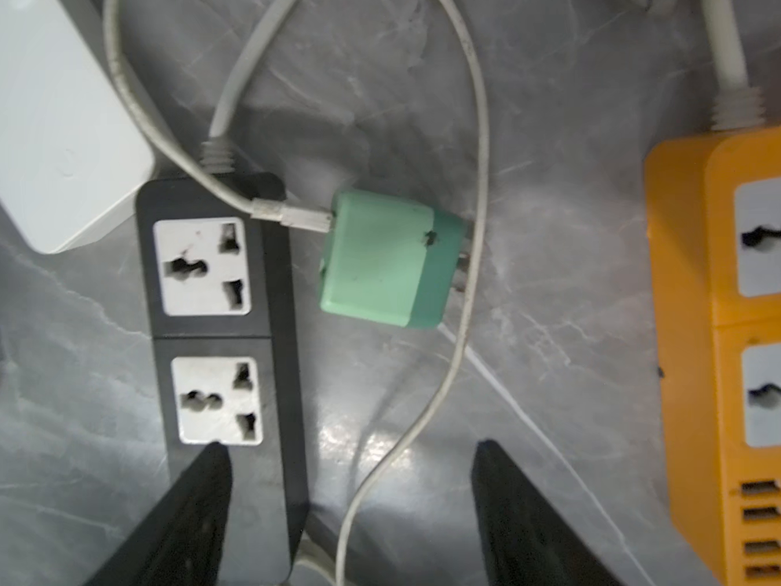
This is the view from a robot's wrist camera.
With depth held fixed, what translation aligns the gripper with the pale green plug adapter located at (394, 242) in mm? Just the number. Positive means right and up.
[18, 27]
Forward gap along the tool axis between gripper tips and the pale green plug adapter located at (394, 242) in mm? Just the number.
59
